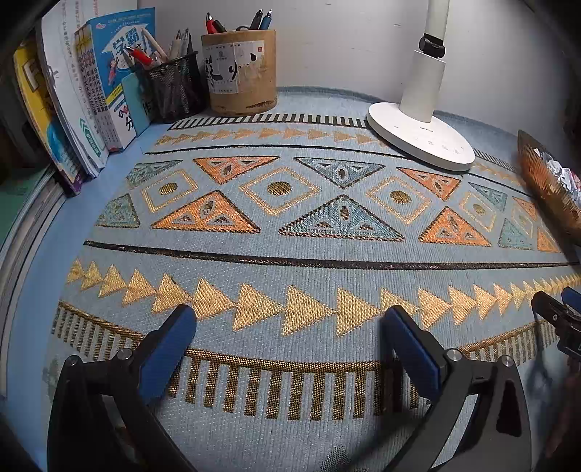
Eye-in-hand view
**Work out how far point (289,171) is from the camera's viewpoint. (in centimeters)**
18 cm or so.

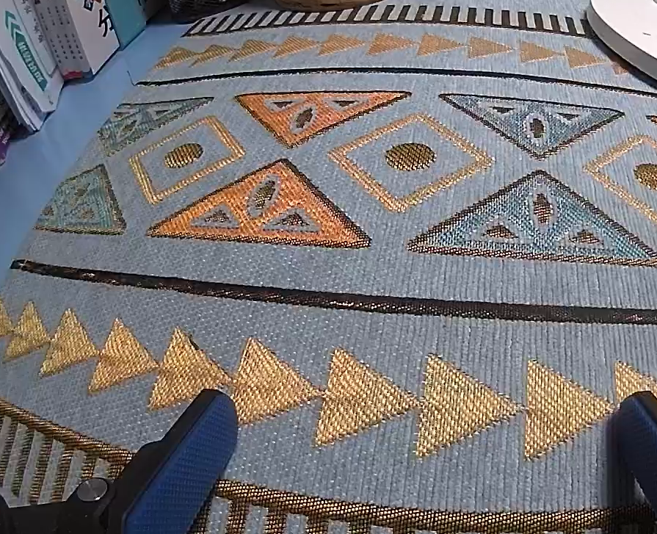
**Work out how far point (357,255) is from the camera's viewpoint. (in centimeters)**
15 cm or so.

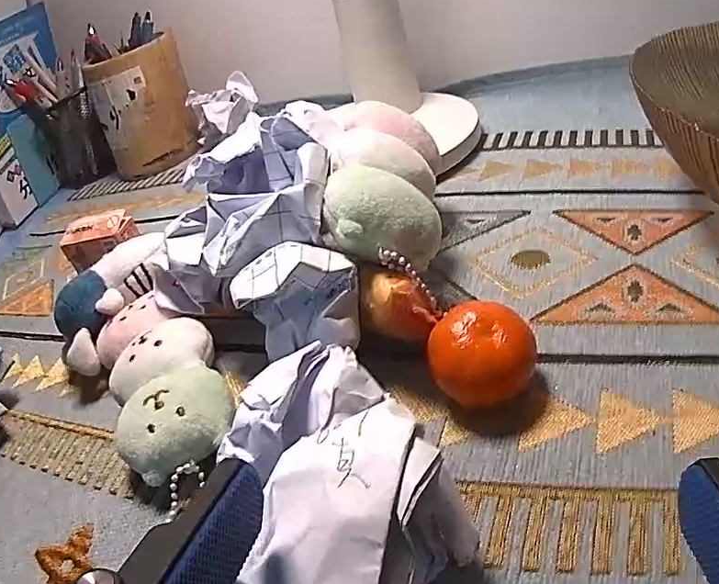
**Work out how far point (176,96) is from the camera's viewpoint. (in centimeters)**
49 cm or so.

